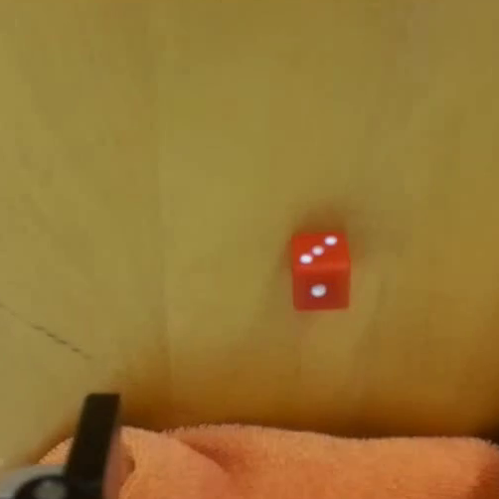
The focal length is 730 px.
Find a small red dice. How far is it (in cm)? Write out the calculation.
Location: (320, 271)
Edge pixels: (318, 231), (321, 310)
Size in pixels = sqrt((321 - 318)**2 + (310 - 231)**2) = 79 px
Real size ~ 2.3 cm
Distance = focal length * real size / size in pixels = 730 * 2.3 / 79 = 21.3 cm
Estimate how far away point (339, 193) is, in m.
0.192
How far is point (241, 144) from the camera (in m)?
0.183
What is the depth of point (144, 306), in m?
0.223
